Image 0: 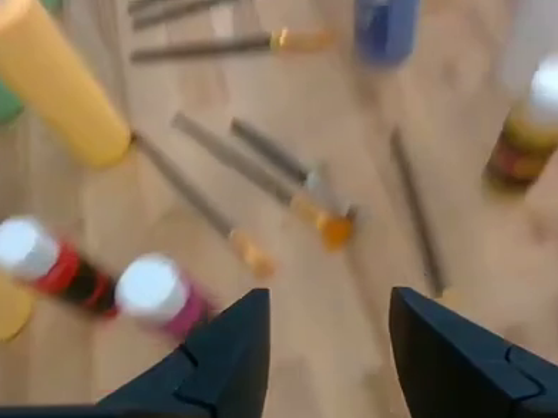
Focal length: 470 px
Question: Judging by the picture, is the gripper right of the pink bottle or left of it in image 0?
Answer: right

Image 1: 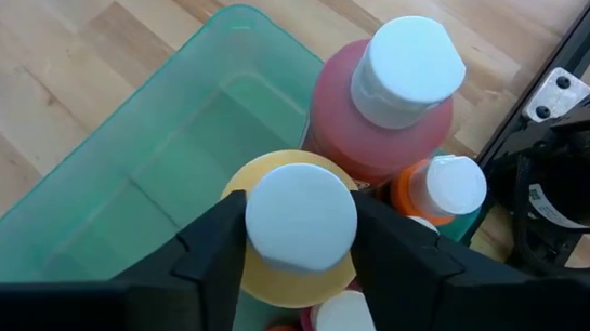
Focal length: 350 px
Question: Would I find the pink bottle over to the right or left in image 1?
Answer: right

